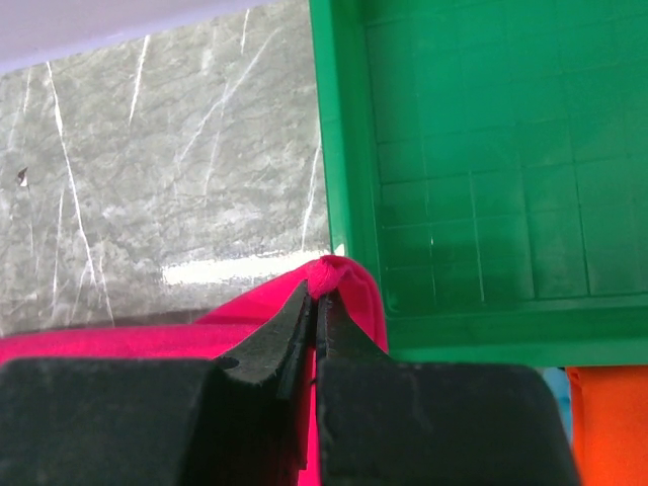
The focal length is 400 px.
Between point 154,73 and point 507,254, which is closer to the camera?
point 507,254

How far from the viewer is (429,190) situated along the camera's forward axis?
0.243 m

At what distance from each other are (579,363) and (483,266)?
78 millimetres

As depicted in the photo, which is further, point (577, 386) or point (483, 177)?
point (483, 177)

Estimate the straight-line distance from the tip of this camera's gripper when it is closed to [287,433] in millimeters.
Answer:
88

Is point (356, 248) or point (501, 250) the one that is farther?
point (501, 250)

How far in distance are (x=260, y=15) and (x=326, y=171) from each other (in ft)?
0.490

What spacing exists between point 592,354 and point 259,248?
0.640ft

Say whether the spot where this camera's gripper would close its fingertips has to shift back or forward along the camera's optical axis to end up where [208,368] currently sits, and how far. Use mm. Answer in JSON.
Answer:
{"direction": "back", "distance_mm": 115}

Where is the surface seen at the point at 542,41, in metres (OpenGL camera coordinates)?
(0.122, 0.117, -0.229)

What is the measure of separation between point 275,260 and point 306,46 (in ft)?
0.474

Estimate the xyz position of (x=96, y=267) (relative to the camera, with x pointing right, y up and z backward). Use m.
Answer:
(-0.179, -0.020, -0.300)

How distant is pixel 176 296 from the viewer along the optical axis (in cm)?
28.4

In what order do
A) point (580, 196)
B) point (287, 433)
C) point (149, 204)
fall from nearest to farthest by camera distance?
point (287, 433), point (580, 196), point (149, 204)

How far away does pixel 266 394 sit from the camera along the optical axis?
4.3 centimetres

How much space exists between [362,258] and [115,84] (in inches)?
9.33

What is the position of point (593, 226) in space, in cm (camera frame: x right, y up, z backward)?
(14.7, 0.8, -22.2)

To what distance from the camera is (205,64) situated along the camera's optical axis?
0.922 ft

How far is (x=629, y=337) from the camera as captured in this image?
0.556ft

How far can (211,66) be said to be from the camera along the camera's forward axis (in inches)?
11.02

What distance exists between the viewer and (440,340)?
0.646 feet

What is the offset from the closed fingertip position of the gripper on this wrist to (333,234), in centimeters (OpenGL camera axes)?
(0.6, 2.2, -4.7)

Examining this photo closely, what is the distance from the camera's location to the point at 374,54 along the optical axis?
25.2 cm

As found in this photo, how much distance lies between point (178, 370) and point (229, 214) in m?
0.251

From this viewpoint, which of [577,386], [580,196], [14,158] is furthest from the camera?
[14,158]

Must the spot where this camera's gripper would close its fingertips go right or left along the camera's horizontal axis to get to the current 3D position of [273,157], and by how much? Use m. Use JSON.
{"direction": "left", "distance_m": 0.034}

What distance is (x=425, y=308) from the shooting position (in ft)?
0.795
